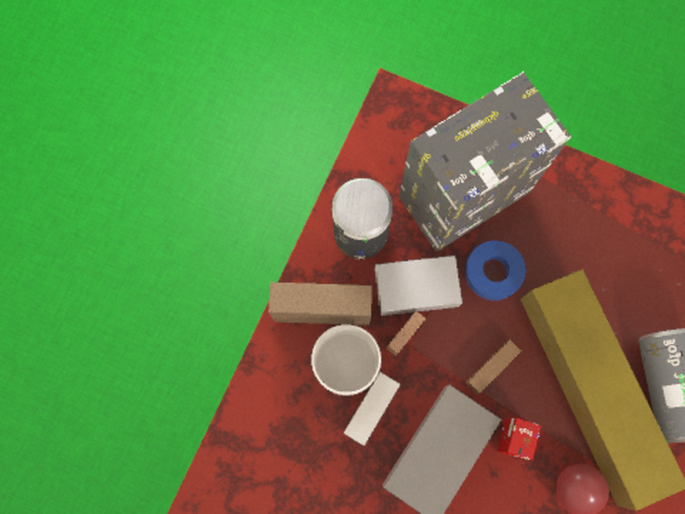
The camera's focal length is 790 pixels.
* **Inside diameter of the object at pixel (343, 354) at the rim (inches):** 3 in
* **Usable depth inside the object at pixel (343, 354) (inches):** 2 in
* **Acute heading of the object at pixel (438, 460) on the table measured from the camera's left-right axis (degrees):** 56°
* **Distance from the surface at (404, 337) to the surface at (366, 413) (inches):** 4 in
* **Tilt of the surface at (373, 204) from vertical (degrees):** 90°
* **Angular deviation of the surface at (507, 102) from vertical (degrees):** 90°
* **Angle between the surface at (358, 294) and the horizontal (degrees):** 0°
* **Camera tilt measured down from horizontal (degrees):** 77°
